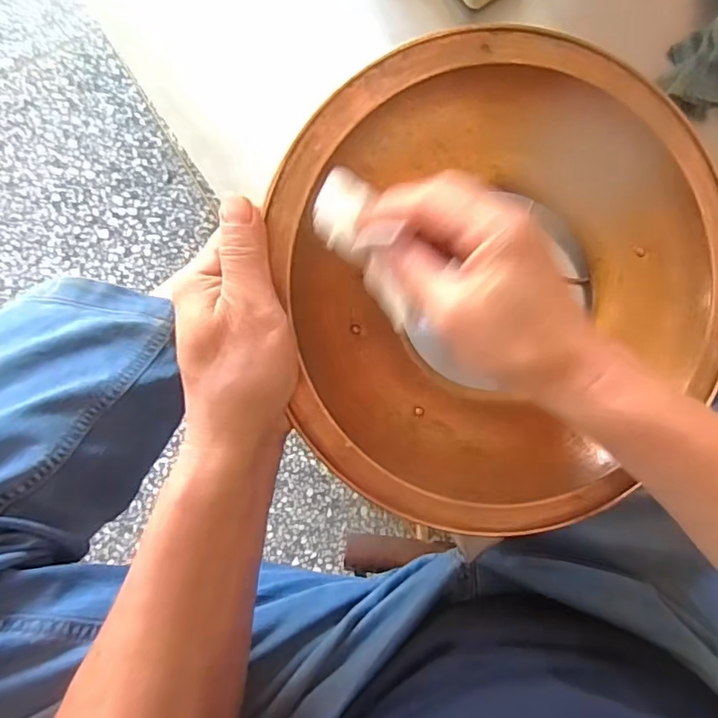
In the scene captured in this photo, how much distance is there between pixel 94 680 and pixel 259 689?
113 millimetres

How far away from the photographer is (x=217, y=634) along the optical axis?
0.961ft

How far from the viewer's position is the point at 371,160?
0.30 meters

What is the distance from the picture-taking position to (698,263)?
0.30 meters

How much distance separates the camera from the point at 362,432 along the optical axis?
1.045ft

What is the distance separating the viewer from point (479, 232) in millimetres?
228

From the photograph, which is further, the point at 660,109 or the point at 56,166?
the point at 56,166

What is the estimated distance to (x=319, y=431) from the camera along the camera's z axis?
0.30 metres

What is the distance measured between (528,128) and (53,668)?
0.41 metres

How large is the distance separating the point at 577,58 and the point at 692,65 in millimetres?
131

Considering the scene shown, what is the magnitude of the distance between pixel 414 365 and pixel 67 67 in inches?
33.51

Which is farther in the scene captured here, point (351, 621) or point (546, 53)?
point (351, 621)

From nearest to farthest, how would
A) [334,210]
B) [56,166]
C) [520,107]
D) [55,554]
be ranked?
[334,210], [520,107], [55,554], [56,166]

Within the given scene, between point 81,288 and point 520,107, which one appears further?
point 81,288

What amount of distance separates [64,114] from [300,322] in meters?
0.78

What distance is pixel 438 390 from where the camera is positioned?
0.34 meters

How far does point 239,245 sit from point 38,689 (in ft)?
0.85

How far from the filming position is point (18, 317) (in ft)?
1.42

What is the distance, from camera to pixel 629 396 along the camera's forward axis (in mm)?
227

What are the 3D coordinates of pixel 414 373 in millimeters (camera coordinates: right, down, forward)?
(40, 8, 343)

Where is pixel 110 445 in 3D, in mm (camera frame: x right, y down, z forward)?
(-161, 57, 393)

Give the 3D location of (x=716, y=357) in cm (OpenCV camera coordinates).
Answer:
(23.3, -0.2, 30.0)

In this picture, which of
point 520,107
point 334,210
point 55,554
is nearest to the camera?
point 334,210
